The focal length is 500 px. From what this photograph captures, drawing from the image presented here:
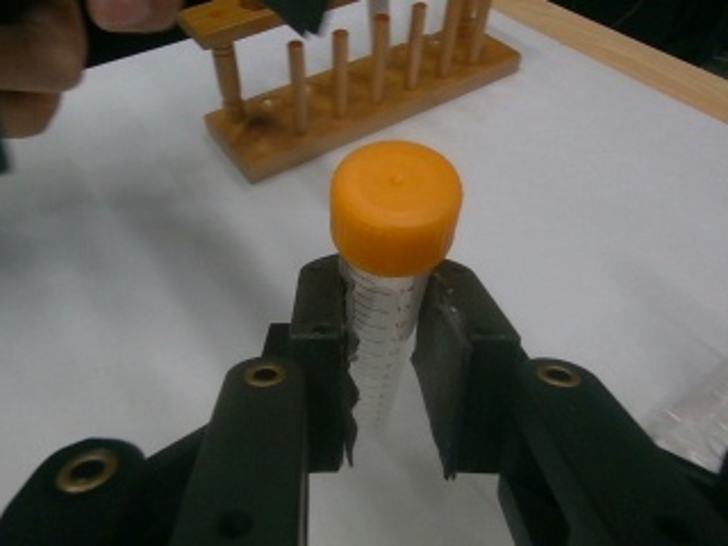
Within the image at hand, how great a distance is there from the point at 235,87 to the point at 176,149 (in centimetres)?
6.2

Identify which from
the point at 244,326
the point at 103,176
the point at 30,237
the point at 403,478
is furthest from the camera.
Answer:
the point at 103,176

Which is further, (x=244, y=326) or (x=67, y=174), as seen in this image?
(x=67, y=174)

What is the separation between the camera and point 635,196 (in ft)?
1.023

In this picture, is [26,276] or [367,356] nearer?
[367,356]

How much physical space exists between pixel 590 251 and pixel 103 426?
26.4 cm

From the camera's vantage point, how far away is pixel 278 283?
26.3 cm

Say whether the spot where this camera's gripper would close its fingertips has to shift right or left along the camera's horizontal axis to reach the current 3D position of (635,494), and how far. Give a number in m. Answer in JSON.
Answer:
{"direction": "right", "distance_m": 0.025}

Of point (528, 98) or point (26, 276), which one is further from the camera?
point (528, 98)

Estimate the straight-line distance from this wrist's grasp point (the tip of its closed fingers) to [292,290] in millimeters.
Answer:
152

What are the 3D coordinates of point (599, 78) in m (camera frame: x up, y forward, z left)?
(0.152, 0.397, -0.183)

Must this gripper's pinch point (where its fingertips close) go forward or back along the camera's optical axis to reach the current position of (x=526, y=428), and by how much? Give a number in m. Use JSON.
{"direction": "back", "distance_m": 0.046}

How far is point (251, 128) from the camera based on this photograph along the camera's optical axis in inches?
12.80

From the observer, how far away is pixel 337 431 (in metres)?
0.078

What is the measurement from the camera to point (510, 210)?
302mm

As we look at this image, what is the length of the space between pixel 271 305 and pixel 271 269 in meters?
0.025

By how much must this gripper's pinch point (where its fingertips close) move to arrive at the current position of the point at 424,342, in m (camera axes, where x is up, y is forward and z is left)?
(-0.006, -0.020, -0.009)

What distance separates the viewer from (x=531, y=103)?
37.3cm

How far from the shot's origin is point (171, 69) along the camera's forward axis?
0.398 m

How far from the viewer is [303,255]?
27.6 centimetres

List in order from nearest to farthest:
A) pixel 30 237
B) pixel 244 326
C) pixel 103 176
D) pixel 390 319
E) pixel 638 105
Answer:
pixel 390 319
pixel 244 326
pixel 30 237
pixel 103 176
pixel 638 105

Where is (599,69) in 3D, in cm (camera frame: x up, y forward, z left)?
(16.3, 40.6, -18.8)

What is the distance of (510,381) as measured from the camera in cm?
7.4

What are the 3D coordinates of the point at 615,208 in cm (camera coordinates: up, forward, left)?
(3.9, 30.6, -15.0)

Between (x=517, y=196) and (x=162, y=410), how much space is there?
233mm

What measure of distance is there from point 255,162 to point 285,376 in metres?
0.257

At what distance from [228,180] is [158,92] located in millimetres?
128
